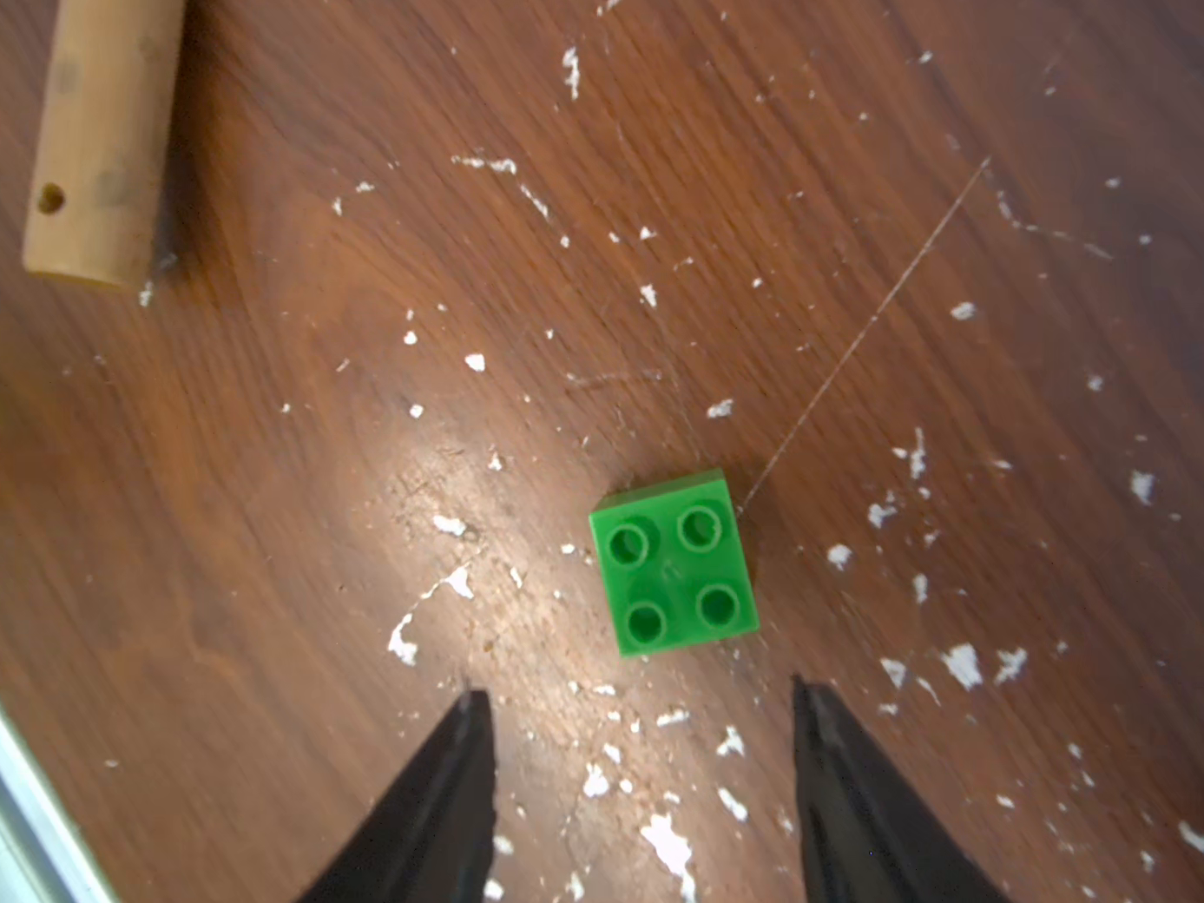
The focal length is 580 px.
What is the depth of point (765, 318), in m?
0.146
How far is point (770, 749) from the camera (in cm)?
14.6
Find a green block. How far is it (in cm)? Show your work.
Location: (664, 530)
Edges: (603, 581), (742, 548)
Size in the image = sqrt((742 - 603)^2 + (581 - 548)^2) = 143 px
Real size ≈ 3.1 cm
Distance from the camera = focal length * real size / size in the image = 580 * 3.1 / 143 = 12.6 cm
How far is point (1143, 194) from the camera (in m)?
0.137
